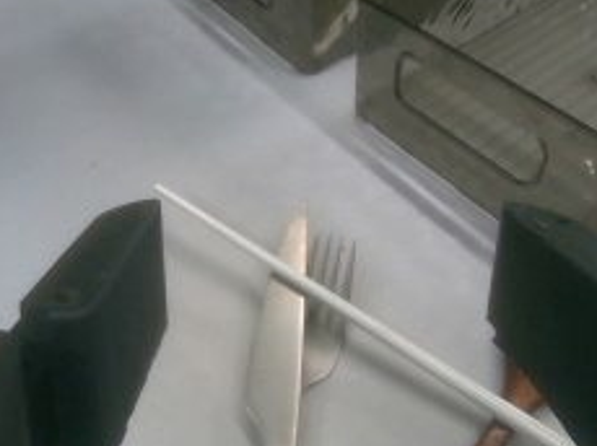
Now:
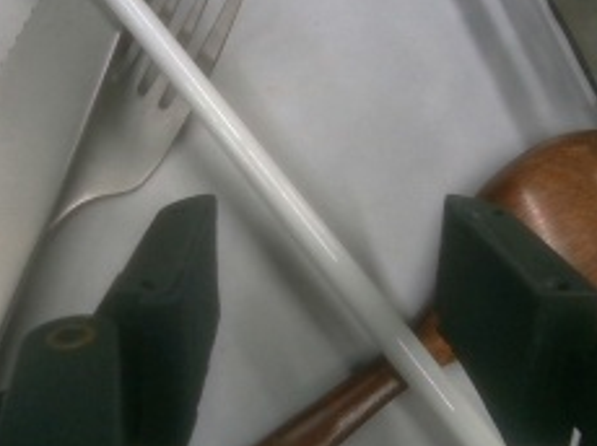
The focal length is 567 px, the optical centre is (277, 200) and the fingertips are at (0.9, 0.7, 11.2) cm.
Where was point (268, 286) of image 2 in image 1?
[417, 403]
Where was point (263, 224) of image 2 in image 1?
[401, 372]
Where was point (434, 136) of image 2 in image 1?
[470, 303]
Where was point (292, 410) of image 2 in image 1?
out of view
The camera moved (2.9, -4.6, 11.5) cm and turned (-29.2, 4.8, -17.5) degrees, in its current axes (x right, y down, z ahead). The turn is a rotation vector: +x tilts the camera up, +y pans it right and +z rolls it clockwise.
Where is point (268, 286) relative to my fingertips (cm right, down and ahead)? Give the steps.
Same point in image 1: (417, 403)
Lens distortion: small
With the camera's turn undone = (417, 403) rotated by (29.2, -4.8, 17.5) degrees = (341, 132)
Disparity in y = 132 - 286 = -154 px
Pixels from centre = 132 - 200 = -68 px
Depth = (focal length * move down - pixels from centre * move ahead) / disparity = (567 * (-4.6) - (-68) * 11.5) / (-154) = (-2608.2 - (-782)) / (-154) = -1826.2 / (-154) = 11.9 cm
Right of the camera = (x - centre x) * depth / focal length = (268 - 277) * 11.9 / 567 = -0.2 cm
Down from the camera = (y - centre y) * depth / focal length = (286 - 200) * 11.9 / 567 = 1.8 cm
From the fingertips = (right, down, depth) - fingertips = (-0.2, 1.8, 11.9) - (0.9, 0.7, 11.2) = (-1.1, 1.1, 0.7) cm
If I closed now, would that point be between the fingertips? maybe
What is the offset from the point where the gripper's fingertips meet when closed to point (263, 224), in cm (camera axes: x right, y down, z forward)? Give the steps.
Same point in image 1: (401, 372)
Lens distortion: small
With the camera's turn undone = (401, 372) rotated by (29.2, -4.8, 17.5) degrees = (337, 101)
Disparity in y = 101 - 224 = -123 px
Pixels from centre = 101 - 200 = -99 px
Depth = (focal length * move down - pixels from centre * move ahead) / disparity = (567 * (-4.6) - (-99) * 11.5) / (-123) = (-2608.2 - (-1138.5)) / (-123) = -1469.7 / (-123) = 11.9 cm
Right of the camera = (x - centre x) * depth / focal length = (263 - 277) * 11.9 / 567 = -0.3 cm
Down from the camera = (y - centre y) * depth / focal length = (224 - 200) * 11.9 / 567 = 0.5 cm
From the fingertips = (right, down, depth) - fingertips = (-0.3, 0.5, 11.9) - (0.9, 0.7, 11.2) = (-1.2, -0.2, 0.7) cm
If I closed now, would that point be between the fingertips? maybe
